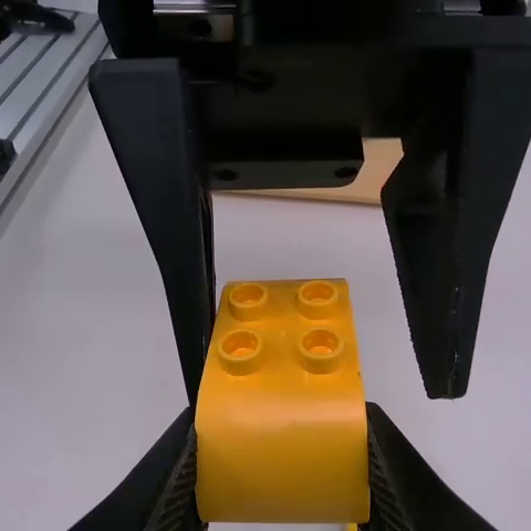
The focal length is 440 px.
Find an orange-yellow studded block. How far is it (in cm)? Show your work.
Location: (281, 454)
Edge pixels: (197, 403), (364, 401)
Apparent size = √((364 − 197)² + (403 − 401)²) = 167 px
Actual size ≈ 3.1 cm
Distance from the camera = focal length × actual size / apparent size = 440 × 3.1 / 167 = 8.2 cm
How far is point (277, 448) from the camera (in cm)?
7.6
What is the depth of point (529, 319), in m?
0.413
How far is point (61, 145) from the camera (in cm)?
51.6
